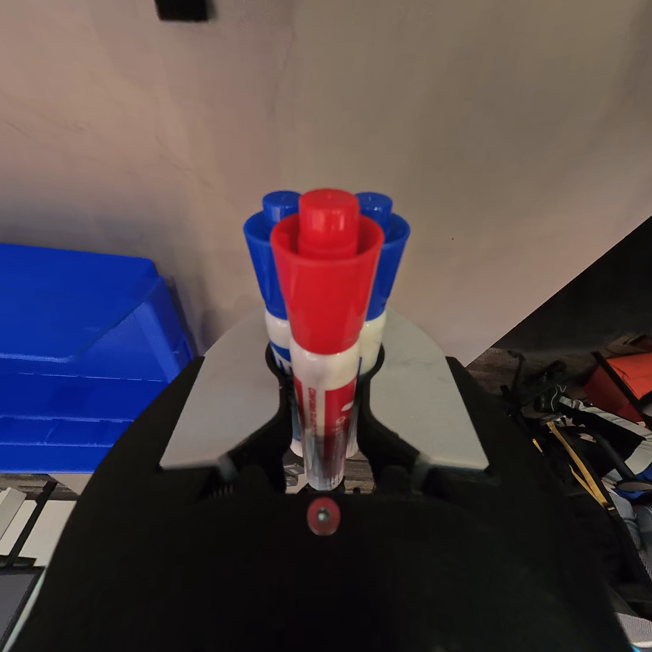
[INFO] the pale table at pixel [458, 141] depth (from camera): 15.9 centimetres
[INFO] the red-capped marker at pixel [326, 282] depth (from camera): 4.5 centimetres
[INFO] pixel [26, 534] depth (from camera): 116.9 centimetres
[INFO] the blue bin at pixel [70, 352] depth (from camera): 13.5 centimetres
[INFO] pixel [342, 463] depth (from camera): 10.3 centimetres
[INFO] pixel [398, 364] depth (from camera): 8.8 centimetres
